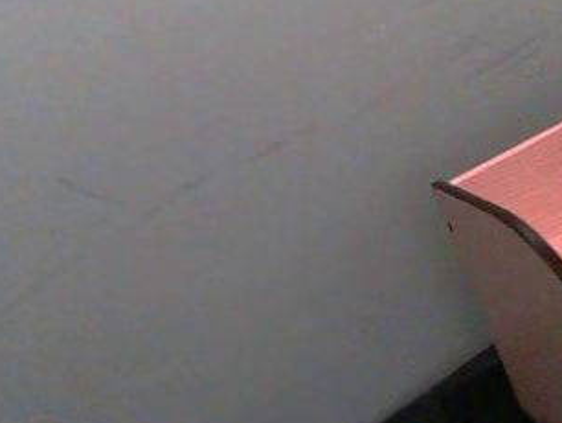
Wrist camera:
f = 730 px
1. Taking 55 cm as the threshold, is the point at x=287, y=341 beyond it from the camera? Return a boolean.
false
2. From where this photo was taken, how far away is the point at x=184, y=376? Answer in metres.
0.416 m
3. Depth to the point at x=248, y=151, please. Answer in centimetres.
38.8 cm
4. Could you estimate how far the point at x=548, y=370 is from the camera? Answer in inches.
13.3 in
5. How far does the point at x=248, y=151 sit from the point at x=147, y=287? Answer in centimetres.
8.9 cm
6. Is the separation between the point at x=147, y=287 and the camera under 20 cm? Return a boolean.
false
